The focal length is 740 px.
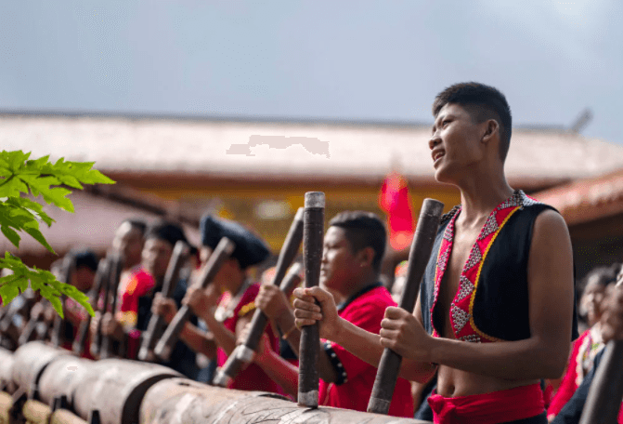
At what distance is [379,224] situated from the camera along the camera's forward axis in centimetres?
308

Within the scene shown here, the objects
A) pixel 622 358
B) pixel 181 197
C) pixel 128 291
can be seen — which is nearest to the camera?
pixel 622 358

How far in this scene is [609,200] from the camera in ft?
24.3

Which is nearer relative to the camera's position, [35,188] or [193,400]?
[35,188]

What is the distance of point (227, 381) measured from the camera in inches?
118

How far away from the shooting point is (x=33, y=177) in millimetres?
1848

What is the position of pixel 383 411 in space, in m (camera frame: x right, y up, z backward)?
(0.18, -0.49, -1.81)

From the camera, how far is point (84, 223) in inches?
388

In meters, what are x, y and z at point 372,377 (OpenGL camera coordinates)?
(0.22, -0.59, -2.65)

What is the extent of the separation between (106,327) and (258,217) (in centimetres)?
1077

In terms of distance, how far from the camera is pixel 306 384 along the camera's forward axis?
197 cm

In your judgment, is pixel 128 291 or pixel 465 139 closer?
pixel 465 139

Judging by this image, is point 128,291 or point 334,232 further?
point 128,291

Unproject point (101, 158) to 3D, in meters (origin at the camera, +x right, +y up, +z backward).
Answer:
(-5.00, 1.27, -17.52)

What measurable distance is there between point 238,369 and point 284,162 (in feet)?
49.0

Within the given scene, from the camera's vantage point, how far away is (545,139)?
861 inches

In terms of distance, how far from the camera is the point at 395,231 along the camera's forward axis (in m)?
11.3

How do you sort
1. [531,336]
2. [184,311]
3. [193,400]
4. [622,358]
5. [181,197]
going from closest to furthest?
[622,358], [531,336], [193,400], [184,311], [181,197]

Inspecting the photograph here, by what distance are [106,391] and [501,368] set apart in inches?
93.4

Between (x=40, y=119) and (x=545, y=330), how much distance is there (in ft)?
68.8

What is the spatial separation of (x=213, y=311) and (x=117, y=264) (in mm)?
1462

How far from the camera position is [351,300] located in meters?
2.89

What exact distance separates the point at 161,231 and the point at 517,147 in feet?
56.1
